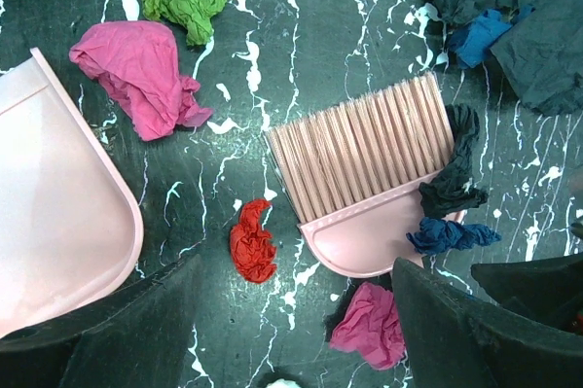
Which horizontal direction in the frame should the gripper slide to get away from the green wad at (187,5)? right
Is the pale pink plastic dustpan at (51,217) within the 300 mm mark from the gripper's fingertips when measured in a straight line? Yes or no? yes
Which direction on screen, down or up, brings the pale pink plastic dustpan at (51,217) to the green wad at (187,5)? up
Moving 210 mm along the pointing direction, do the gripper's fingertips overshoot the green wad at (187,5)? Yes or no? yes
